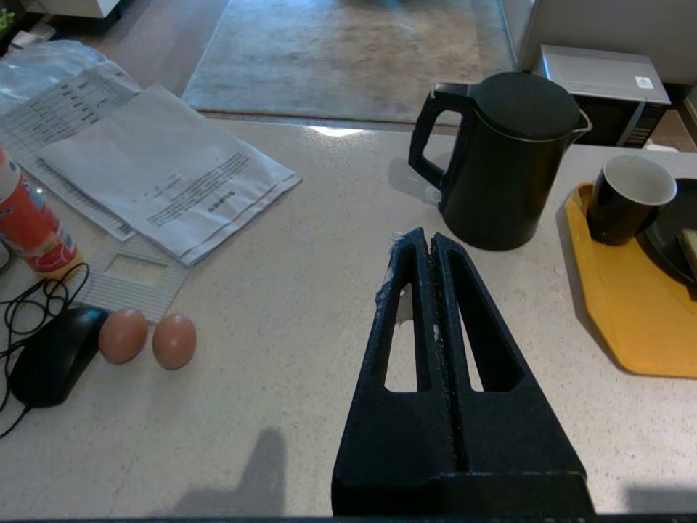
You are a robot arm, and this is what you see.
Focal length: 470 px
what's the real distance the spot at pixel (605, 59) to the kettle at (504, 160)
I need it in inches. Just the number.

70

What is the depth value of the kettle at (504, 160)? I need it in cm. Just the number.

51

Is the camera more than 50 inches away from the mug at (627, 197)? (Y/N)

N.

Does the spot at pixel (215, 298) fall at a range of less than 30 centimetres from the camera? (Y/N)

N.

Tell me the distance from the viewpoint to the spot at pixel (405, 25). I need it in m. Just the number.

2.58

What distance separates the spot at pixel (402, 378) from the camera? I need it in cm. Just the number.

50

